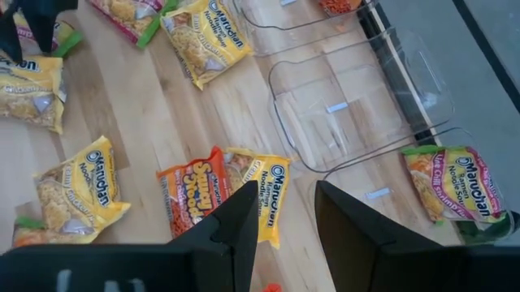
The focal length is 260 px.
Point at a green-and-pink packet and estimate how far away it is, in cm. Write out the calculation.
Position in the image: (451, 182)
Opposite edges: (420, 198), (488, 169)
Size in the image = √((488 − 420)² + (198 − 169)²) = 74 px
Real size ≈ 11.1 cm
Depth = focal length × real size / size in the image = 260 × 11.1 / 74 = 39.0 cm
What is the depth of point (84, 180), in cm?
37.7
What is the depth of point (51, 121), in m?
0.416
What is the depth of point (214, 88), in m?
0.467
